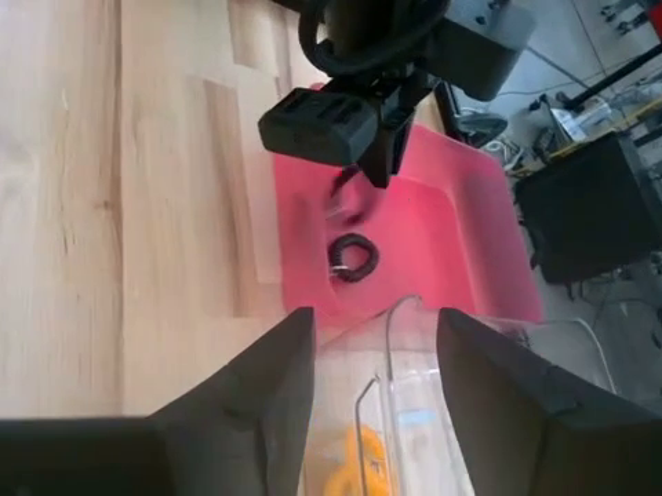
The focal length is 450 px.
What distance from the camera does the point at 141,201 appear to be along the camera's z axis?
30.0 centimetres

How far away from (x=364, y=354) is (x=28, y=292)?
0.234 m

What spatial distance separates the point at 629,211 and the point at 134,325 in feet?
7.442

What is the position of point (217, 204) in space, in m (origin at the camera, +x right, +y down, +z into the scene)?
(-0.084, -0.032, 0.334)

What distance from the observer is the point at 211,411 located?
0.059 m

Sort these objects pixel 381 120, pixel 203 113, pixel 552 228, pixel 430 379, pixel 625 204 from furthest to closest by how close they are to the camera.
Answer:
pixel 552 228 > pixel 625 204 > pixel 430 379 > pixel 203 113 > pixel 381 120

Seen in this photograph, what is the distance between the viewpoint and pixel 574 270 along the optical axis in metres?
2.169

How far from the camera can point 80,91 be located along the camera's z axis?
0.994 feet

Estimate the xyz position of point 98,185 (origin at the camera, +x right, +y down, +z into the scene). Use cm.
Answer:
(-14.9, -4.0, 28.8)

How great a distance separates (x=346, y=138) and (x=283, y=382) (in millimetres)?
156

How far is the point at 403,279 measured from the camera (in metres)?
0.424

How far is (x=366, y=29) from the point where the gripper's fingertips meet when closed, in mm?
181

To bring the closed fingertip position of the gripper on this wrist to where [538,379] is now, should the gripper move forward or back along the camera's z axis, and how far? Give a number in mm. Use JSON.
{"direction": "back", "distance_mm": 40}

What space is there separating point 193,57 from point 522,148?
2.695 metres

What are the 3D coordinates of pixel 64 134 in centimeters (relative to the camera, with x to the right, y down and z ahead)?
(-17.0, -7.3, 28.6)

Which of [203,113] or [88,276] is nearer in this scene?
[88,276]

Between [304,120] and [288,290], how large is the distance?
0.153 metres

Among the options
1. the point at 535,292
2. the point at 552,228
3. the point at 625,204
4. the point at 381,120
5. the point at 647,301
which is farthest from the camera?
the point at 647,301

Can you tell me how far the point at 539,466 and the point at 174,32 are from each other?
0.403 meters

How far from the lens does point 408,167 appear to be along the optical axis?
0.472m

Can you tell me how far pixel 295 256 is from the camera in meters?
0.327

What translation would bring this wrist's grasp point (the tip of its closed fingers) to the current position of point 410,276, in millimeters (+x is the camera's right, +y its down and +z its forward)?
(64, 8, 323)

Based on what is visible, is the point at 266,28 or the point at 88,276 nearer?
the point at 88,276

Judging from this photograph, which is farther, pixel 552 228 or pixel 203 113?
pixel 552 228

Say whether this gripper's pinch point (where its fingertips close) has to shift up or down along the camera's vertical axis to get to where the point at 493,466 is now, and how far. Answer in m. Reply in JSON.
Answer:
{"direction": "down", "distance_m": 0.019}

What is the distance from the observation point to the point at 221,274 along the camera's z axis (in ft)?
1.034

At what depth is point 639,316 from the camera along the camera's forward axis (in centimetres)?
265.7
